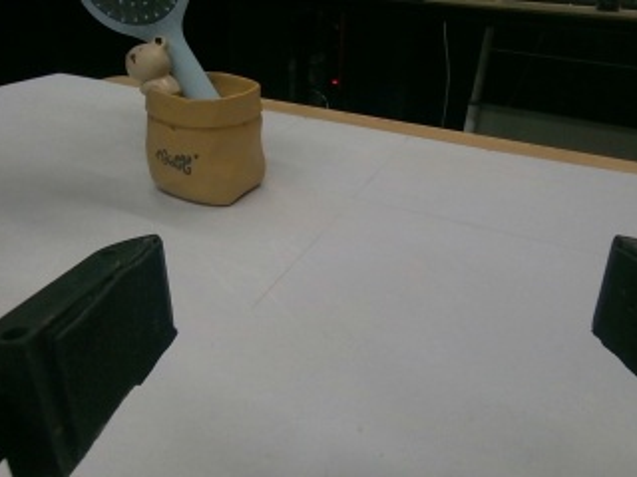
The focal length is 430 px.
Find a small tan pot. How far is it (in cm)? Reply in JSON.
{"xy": [204, 132], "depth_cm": 27.7}
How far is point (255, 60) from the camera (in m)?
1.522
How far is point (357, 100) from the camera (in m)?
1.872
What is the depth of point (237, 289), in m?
0.235
